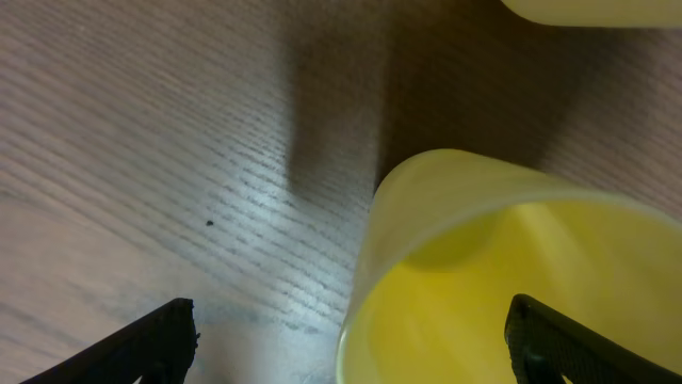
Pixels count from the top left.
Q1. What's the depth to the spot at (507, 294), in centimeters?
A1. Roughly 14.2 centimeters from the viewpoint.

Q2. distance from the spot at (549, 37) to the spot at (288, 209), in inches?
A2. I get 4.7 inches.

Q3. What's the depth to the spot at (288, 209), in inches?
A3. Somewhere near 5.9 inches.

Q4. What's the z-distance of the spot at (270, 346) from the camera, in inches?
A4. Roughly 6.9 inches.

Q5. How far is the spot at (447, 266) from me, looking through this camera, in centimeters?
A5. I'd say 15.3 centimeters.

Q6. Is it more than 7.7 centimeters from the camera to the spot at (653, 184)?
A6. yes

